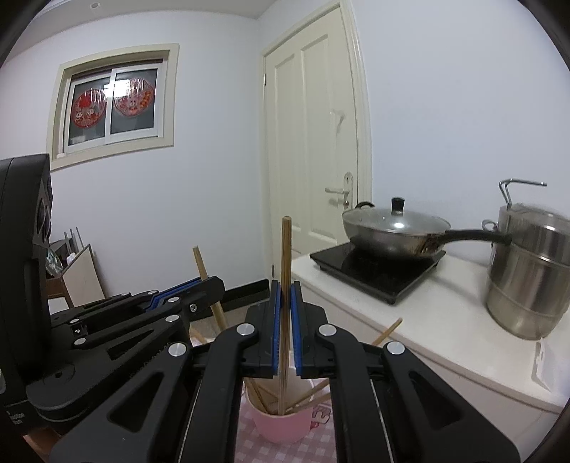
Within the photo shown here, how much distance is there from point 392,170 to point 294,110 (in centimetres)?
74.4

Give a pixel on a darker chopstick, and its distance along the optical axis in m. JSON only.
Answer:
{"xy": [286, 249], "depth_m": 0.114}

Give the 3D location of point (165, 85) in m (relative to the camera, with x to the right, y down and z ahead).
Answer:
(-0.821, -1.024, 1.119)

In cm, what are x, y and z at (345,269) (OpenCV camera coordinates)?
(14.4, 8.7, 49.8)

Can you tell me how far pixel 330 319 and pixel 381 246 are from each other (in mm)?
205

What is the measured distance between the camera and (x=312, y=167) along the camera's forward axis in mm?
1160

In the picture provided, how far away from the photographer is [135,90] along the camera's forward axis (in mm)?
1063

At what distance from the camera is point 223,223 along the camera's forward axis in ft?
5.148

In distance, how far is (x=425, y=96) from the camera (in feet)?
1.791

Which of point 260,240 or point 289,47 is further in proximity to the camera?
point 260,240

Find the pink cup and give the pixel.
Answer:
[281, 427]

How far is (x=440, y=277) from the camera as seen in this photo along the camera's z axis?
0.479 metres

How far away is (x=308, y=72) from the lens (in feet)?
3.299

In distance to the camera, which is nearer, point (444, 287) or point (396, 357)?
point (396, 357)

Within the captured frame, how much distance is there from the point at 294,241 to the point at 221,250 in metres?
0.569

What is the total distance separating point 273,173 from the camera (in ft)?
4.928

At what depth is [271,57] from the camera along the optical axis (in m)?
1.238

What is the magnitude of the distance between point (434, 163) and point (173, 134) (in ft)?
4.838

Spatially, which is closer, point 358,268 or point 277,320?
point 277,320
